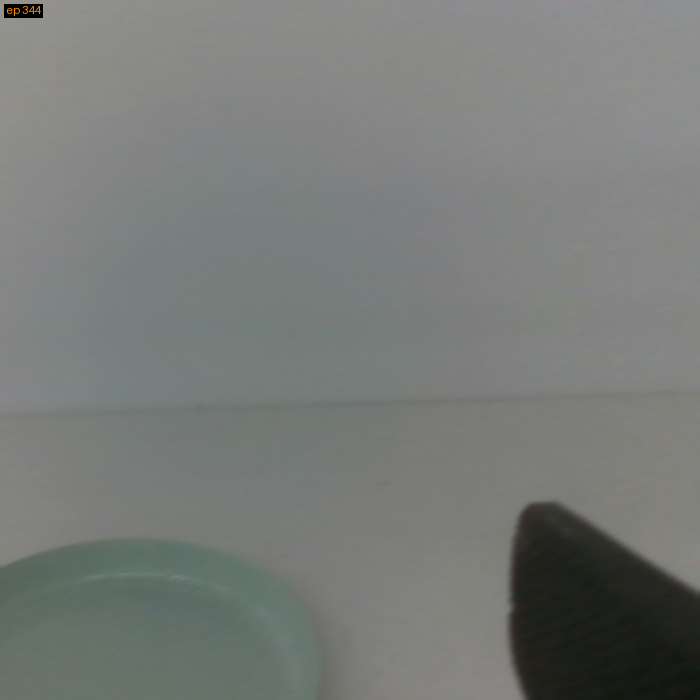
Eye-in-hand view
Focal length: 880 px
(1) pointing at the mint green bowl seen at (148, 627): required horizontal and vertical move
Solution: Left: 36 millimeters; down: 207 millimeters.
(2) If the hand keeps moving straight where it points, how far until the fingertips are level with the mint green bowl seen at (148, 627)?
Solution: 242 millimeters.
